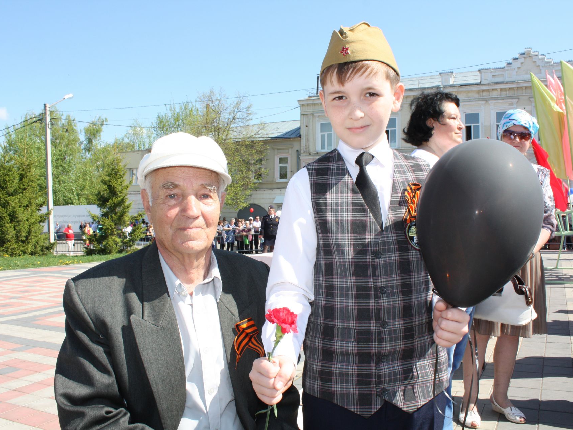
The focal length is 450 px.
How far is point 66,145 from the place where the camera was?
134 feet

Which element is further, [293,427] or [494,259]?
[293,427]

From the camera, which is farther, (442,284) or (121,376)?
(121,376)

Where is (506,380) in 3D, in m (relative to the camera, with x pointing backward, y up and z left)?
(-3.07, -1.13, -1.50)

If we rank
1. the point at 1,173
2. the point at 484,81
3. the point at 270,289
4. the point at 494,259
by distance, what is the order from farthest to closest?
the point at 484,81 > the point at 1,173 > the point at 270,289 > the point at 494,259

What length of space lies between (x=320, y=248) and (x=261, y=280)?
491mm

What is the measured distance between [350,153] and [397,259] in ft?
1.41

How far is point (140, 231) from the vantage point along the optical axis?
19.7 m

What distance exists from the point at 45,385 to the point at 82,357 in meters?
3.25

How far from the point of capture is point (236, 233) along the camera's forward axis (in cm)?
2092

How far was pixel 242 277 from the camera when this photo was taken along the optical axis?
194 centimetres

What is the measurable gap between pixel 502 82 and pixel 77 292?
2805 centimetres

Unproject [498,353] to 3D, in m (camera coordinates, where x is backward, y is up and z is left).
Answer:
(-3.08, -0.95, -1.46)

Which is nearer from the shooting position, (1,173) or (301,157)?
(1,173)

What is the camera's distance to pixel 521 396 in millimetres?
3566

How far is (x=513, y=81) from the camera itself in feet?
82.8

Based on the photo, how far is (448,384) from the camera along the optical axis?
167cm

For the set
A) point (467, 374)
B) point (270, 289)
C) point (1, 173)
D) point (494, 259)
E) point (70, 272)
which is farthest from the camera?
point (1, 173)

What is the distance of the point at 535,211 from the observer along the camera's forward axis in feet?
4.01

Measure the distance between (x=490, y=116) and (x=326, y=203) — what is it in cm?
2754

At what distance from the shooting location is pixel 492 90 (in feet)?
84.3

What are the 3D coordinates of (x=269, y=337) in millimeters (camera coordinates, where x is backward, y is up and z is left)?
(-1395, -379, 54)

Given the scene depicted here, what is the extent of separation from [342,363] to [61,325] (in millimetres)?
6349
